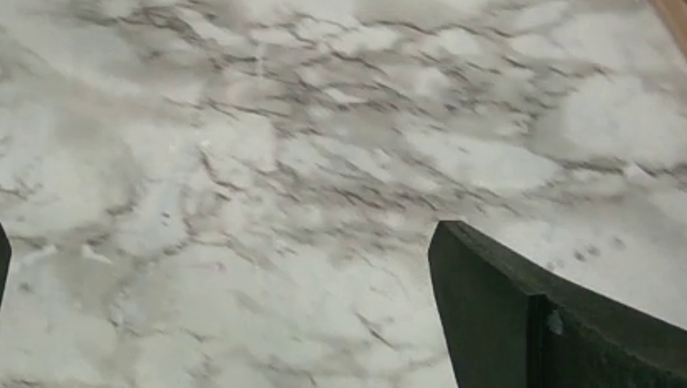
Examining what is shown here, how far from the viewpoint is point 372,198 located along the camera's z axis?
14.64 inches

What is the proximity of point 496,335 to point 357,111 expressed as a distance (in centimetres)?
26.5

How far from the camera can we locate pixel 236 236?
369mm

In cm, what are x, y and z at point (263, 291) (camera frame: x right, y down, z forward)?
(-4.2, 4.9, 36.7)

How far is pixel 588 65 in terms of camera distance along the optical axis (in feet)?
1.245

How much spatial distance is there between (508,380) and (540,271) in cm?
1.8

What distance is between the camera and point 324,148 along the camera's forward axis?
0.373 metres

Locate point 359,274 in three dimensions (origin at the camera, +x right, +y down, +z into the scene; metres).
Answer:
(0.007, 0.040, 0.369)

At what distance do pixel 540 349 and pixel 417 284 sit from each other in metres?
0.269

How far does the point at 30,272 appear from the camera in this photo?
36.4 centimetres

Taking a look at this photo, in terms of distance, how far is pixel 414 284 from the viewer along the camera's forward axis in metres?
0.369

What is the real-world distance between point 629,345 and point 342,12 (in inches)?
12.32

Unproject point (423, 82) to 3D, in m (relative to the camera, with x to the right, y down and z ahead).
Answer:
(0.040, -0.058, 0.377)

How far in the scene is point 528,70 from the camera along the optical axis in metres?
0.379

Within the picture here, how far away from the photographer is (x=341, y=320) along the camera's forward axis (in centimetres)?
36.7

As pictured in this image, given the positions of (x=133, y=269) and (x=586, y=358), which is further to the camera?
(x=133, y=269)

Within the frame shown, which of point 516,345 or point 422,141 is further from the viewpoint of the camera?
point 422,141

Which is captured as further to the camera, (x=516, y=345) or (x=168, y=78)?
(x=168, y=78)

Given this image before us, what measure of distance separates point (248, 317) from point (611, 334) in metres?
0.288

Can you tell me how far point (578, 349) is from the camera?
0.091 metres

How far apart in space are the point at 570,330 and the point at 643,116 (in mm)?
314
